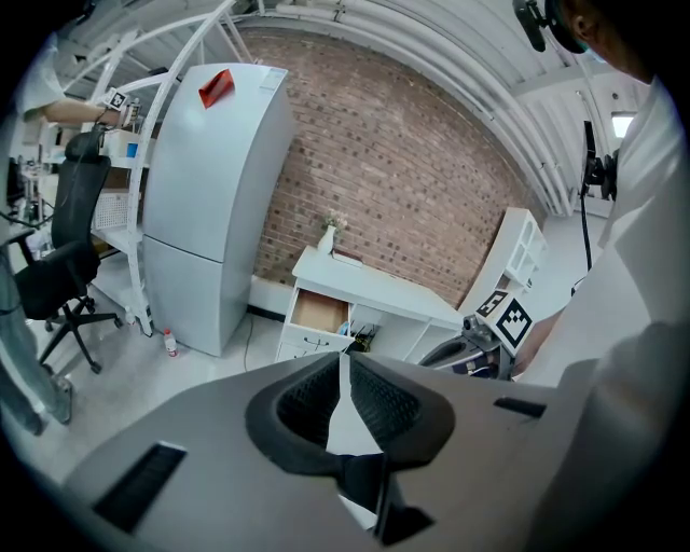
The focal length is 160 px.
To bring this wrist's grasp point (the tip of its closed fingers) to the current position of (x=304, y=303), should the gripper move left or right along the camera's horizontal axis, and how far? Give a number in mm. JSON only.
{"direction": "left", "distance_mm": 319}

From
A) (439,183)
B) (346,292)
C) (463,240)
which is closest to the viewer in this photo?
(346,292)

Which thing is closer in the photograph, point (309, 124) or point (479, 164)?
point (309, 124)

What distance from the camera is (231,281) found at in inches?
37.76

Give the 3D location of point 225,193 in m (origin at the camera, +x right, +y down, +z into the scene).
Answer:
(-0.604, -0.388, 0.620)

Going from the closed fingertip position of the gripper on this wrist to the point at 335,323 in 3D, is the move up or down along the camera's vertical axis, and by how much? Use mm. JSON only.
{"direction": "down", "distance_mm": 283}

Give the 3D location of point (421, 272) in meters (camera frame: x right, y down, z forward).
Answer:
(0.841, -0.020, 1.874)

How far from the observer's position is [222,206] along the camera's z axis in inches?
25.14

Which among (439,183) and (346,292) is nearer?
(346,292)

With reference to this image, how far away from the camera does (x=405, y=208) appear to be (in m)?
1.576

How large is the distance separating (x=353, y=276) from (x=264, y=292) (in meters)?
0.998

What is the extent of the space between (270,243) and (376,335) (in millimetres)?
1517

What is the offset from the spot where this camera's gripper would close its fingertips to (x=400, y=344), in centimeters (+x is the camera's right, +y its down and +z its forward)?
(44.9, 60.6, 129.9)

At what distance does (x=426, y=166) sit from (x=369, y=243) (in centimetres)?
104.2

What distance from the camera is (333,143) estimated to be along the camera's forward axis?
1249mm

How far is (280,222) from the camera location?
1421mm

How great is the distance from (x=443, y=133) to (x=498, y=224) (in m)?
1.523

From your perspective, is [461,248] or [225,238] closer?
[225,238]

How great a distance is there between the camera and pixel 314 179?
1.339 metres

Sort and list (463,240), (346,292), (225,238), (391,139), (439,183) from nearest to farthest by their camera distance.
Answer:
(225,238) → (346,292) → (391,139) → (439,183) → (463,240)

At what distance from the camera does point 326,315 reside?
3.504 ft

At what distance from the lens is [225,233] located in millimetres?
702

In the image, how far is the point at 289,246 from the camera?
4.971 feet

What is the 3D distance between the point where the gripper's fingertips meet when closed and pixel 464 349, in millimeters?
225

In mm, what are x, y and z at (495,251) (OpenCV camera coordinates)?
(2109, -326, 1912)

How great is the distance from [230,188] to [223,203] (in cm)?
8.0

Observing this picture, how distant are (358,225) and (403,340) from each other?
1172 mm
